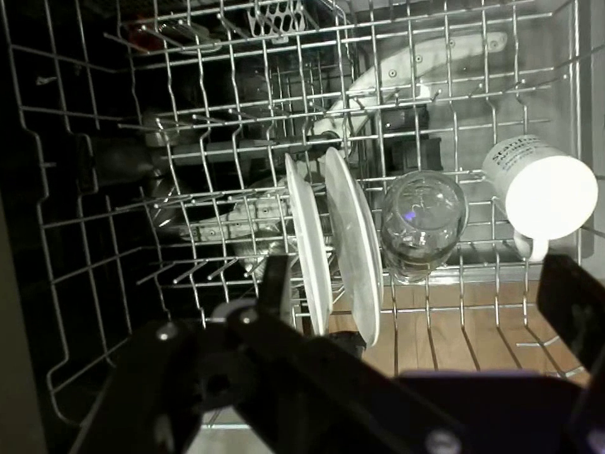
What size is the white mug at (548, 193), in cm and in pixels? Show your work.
Actual size ≈ 11.1 cm
Opposite edges: (521, 135), (567, 235)
Size in the image = √((567 − 521)² + (235 − 135)²) = 110 px
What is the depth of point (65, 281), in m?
0.48
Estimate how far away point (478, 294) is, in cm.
56.4
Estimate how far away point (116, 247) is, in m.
0.56
